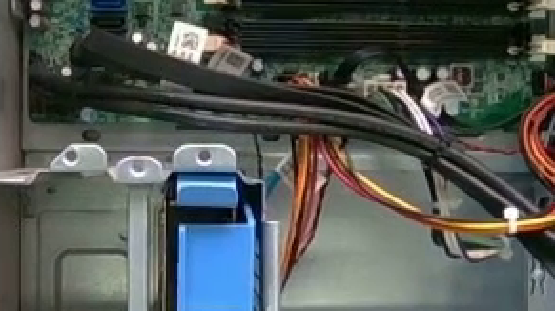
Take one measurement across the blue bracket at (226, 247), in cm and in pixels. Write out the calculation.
Real span: about 2.1 cm
Edges: (178, 247), (256, 247)
Span in the image = 256 - 178 = 78 px
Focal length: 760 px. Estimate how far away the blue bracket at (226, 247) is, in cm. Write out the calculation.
Distance = focal length * real span / span in the image = 760 * 2.1 / 78 = 20.5 cm
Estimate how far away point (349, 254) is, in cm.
36.4
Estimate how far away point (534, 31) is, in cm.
33.9
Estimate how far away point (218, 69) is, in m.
0.277
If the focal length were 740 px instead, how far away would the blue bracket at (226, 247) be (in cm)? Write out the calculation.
Distance = focal length * real span / span in the image = 740 * 2.1 / 78 = 19.9 cm
